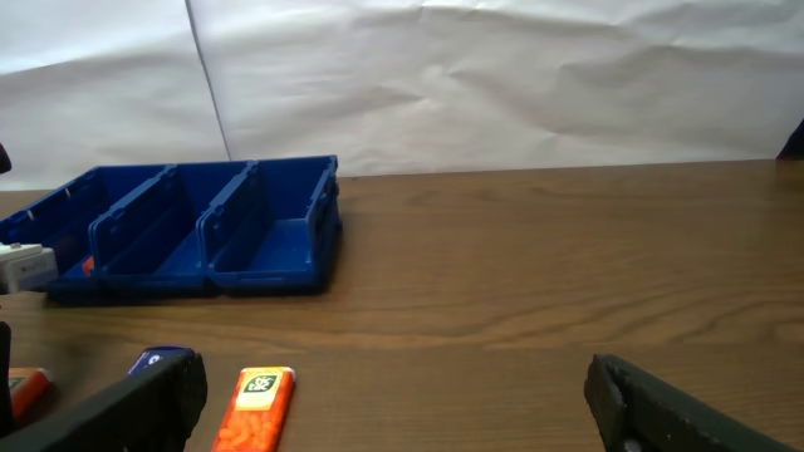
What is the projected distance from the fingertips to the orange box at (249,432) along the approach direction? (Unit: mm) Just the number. 86
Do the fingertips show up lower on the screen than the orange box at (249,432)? no
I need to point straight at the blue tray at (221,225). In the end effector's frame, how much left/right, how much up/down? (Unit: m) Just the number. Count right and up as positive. (-0.168, -0.101)
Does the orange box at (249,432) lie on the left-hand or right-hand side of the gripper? left
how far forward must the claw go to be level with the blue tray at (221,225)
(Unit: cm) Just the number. 25.7
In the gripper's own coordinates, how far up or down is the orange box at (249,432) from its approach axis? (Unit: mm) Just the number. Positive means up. -154
